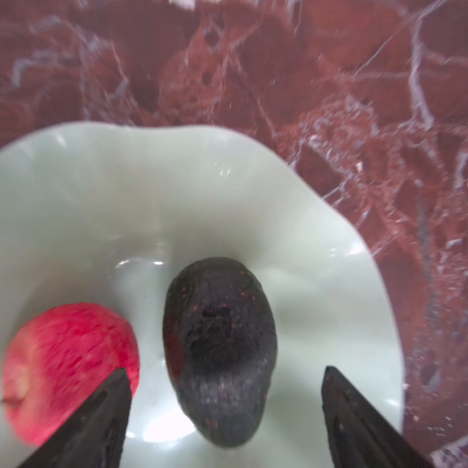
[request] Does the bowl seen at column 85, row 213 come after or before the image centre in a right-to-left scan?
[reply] after
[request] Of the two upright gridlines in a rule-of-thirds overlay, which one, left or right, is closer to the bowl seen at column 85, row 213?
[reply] left
